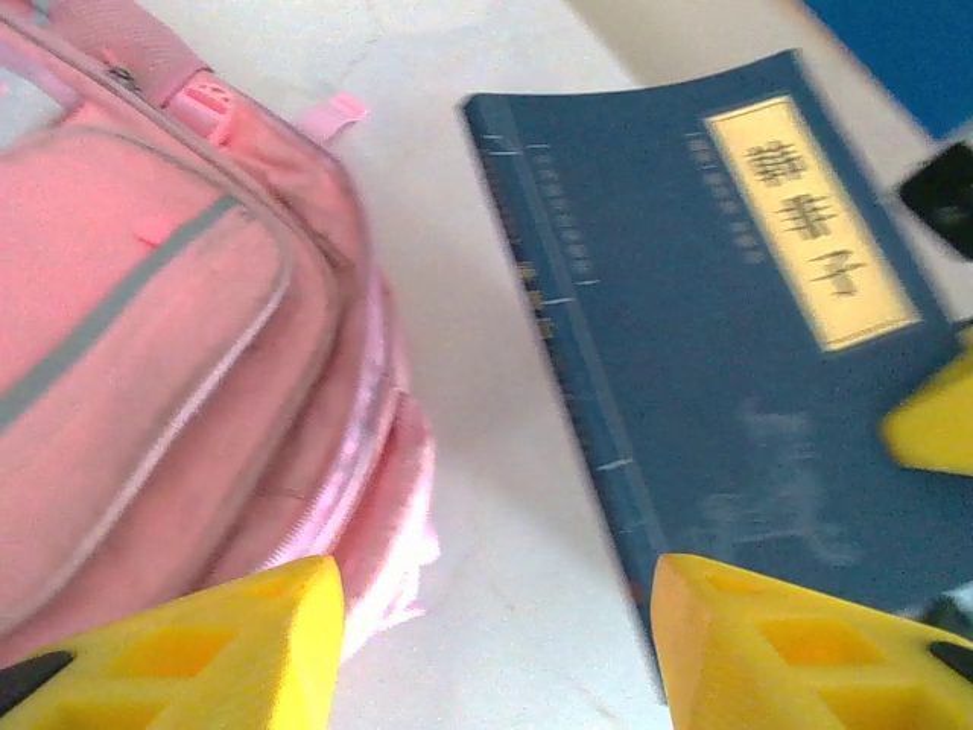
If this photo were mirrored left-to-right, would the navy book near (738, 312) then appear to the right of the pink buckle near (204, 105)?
No.
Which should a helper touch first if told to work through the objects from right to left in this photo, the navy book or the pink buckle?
The navy book.
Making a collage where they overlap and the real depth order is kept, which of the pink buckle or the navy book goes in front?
The navy book.
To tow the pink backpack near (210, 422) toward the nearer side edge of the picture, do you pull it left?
Yes.
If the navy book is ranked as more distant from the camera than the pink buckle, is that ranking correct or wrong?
Wrong.
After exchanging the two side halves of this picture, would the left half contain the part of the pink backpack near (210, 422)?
No.
